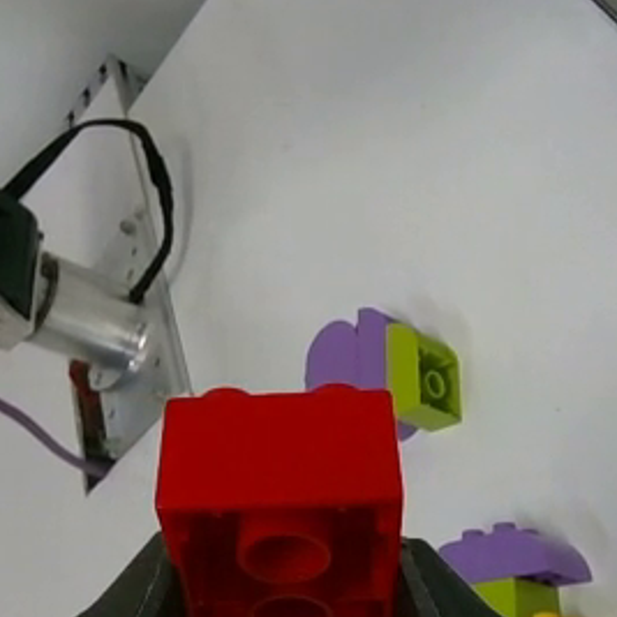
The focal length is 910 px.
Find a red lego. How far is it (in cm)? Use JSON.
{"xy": [278, 486], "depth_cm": 11.8}
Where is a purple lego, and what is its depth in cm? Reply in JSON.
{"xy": [504, 553], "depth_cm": 35.8}
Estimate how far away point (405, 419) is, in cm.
43.2
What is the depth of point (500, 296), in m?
0.434
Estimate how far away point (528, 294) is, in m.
0.422
